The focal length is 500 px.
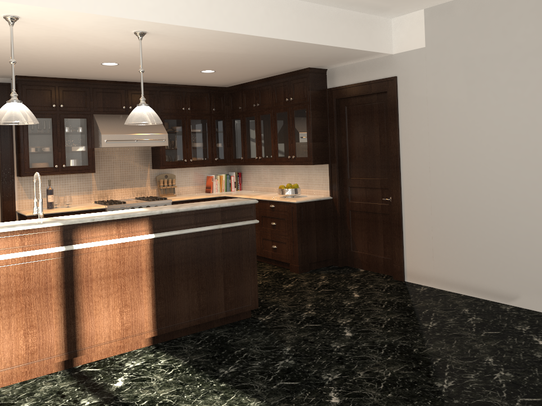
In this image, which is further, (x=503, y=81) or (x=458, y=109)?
(x=458, y=109)

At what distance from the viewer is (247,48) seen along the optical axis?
16.1ft

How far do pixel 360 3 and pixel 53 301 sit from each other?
3.85m

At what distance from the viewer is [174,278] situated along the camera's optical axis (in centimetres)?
416

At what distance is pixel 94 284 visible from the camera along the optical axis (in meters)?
3.77

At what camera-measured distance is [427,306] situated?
4844mm

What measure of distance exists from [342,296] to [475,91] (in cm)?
247

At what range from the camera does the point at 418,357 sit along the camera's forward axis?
3717 millimetres

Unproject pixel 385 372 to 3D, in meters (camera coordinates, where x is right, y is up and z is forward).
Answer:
(0.78, -1.14, 3.50)

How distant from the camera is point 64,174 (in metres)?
6.44

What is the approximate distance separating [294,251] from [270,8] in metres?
3.07

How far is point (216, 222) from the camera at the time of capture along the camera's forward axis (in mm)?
4354

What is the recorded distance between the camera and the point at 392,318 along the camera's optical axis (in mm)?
4546

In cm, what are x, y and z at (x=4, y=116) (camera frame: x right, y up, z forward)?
(-187, 61, 346)

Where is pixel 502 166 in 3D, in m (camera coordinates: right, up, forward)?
(2.19, 0.34, 4.66)

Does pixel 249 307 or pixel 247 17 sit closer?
pixel 247 17

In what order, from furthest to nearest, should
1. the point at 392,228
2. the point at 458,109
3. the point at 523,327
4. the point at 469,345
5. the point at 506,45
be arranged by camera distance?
the point at 392,228 → the point at 458,109 → the point at 506,45 → the point at 523,327 → the point at 469,345

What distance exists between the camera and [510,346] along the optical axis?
3846 mm

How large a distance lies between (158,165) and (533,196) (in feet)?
16.2

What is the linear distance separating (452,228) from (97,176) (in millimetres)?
4726

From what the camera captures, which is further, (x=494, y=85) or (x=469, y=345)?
(x=494, y=85)

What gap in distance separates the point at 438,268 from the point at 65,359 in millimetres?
3682

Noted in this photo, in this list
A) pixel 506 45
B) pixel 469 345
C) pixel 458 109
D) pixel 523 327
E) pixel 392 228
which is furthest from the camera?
pixel 392 228
